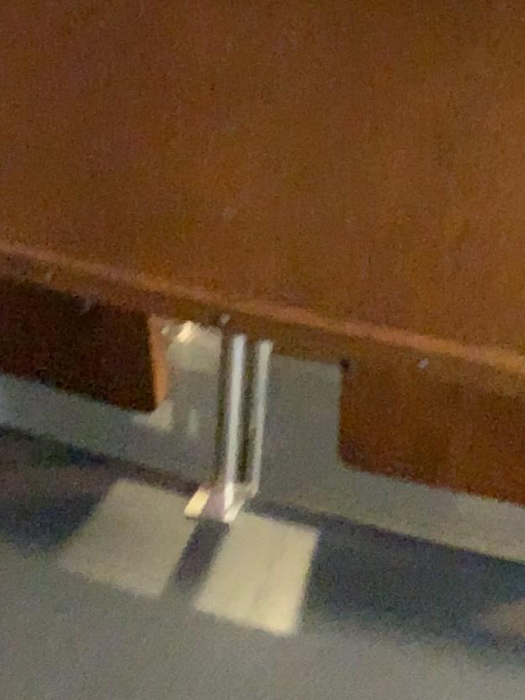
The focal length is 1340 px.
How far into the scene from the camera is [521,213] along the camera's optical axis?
1.28 m

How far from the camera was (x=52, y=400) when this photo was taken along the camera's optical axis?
2090mm

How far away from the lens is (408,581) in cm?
156

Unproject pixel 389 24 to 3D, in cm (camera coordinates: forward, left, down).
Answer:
(121, -12, -30)

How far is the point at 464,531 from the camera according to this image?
5.90ft

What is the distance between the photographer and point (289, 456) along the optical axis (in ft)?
7.35

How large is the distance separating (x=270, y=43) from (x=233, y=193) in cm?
17

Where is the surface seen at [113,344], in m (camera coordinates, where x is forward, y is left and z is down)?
(1.64, 0.18, -0.01)

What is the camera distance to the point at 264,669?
139 centimetres

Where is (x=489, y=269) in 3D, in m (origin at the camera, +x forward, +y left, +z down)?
(1.32, -0.23, -0.08)

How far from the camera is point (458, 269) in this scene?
4.37 ft

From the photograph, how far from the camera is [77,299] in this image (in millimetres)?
1551

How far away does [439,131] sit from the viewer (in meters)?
1.26
